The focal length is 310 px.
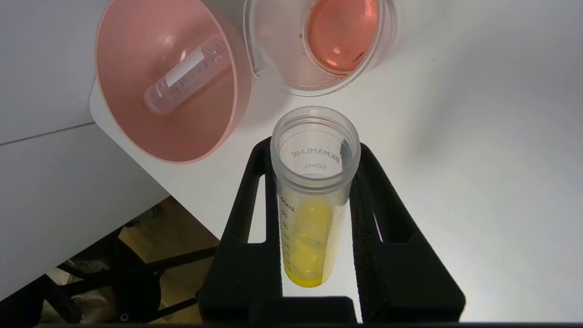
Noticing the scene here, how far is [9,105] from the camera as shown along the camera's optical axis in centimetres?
30.6

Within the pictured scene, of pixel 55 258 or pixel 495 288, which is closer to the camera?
pixel 495 288

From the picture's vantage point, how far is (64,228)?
567mm

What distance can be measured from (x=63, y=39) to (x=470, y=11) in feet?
1.240

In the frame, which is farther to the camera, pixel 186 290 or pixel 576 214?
pixel 186 290

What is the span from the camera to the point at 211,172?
0.381 meters

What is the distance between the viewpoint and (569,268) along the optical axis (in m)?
0.260

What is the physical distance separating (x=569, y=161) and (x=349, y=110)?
173 mm

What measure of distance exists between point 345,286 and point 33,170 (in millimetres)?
429

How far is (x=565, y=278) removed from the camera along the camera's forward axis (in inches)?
10.38

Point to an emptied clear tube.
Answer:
(189, 74)

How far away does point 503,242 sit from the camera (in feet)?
0.896

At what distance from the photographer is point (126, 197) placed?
2.308 feet

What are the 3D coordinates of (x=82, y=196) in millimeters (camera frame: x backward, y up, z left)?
(-543, -58, 379)

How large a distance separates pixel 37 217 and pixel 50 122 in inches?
8.12

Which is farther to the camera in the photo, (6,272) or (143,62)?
(6,272)

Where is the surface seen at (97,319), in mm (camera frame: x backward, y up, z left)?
(-829, -429, 535)

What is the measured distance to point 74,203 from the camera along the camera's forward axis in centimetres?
53.4
